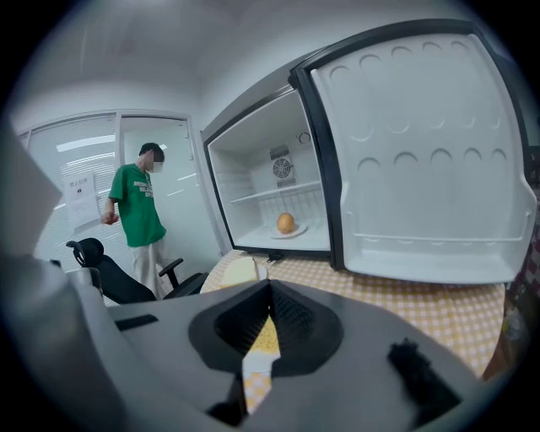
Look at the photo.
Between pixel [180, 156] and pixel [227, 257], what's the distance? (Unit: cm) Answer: That's roughly 158.7 centimeters.
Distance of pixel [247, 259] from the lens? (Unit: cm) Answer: About 42.9 centimeters from the camera.
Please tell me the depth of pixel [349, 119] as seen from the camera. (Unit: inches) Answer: 6.0 inches from the camera.
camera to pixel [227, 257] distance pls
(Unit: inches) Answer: The depth is 22.0 inches.
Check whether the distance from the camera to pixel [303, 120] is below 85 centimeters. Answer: Yes.
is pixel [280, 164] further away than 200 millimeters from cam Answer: Yes.
